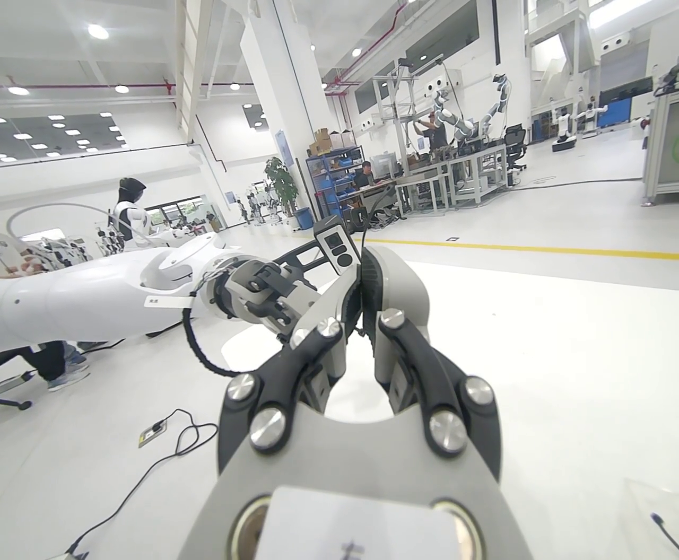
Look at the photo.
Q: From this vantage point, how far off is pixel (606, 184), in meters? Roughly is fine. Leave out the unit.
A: 3.04
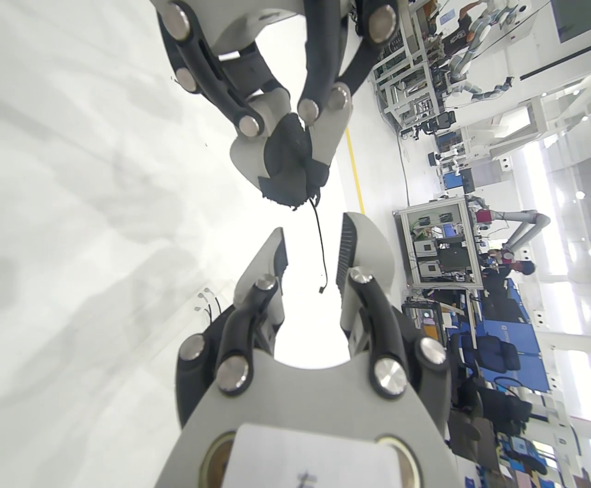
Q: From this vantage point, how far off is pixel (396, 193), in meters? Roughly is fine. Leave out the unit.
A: 3.52
